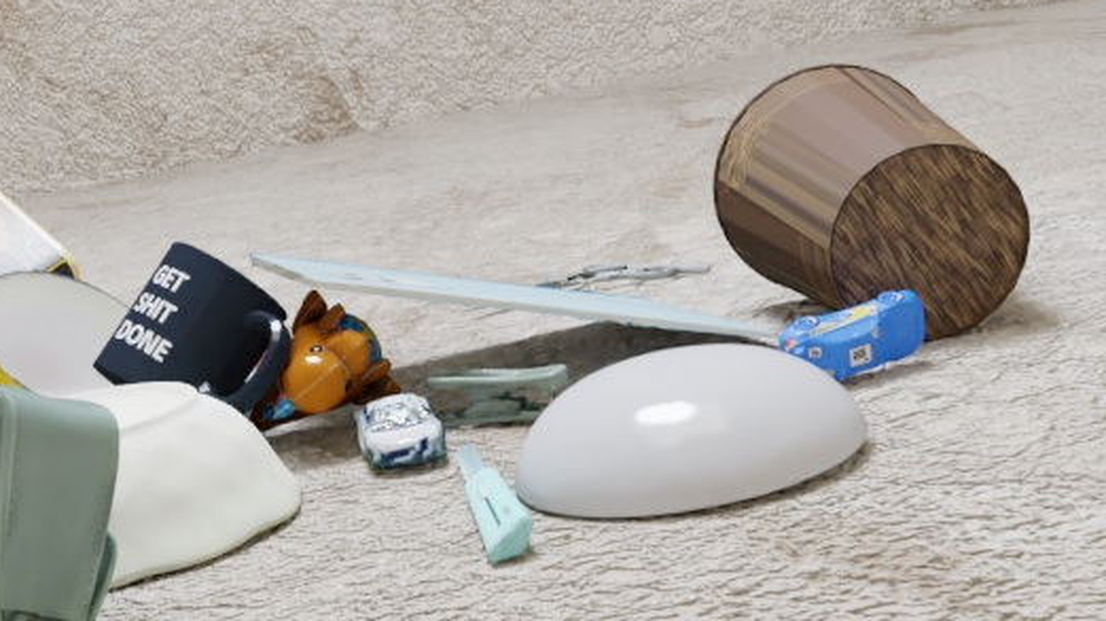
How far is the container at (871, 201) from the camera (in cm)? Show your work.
Endpoints: (729, 127), (1021, 273)
Real size ≈ 17.3 cm
Size in pixels = √((1021 − 729)² + (273 − 127)²) = 326 px
Focal length ≈ 1940 px
Distance = focal length × real size / size in pixels = 1940 × 17.3 / 326 = 103.0 cm
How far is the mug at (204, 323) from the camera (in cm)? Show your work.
Endpoints: (125, 311), (290, 358)
Real size ≈ 8.7 cm
Size in pixels = √((290 − 125)² + (358 − 311)²) = 172 px
Distance = focal length × real size / size in pixels = 1940 × 8.7 / 172 = 98.1 cm
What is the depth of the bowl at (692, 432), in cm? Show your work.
Endpoints: (516, 463), (863, 416)
Real size ≈ 14.9 cm
Size in pixels = √((863 − 516)² + (463 − 416)²) = 350 px
Distance = focal length × real size / size in pixels = 1940 × 14.9 / 350 = 82.6 cm
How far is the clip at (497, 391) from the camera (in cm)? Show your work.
Endpoints: (426, 387), (569, 379)
Real size ≈ 7.2 cm
Size in pixels = √((569 − 426)² + (387 − 379)²) = 143 px
Distance = focal length × real size / size in pixels = 1940 × 7.2 / 143 = 97.7 cm
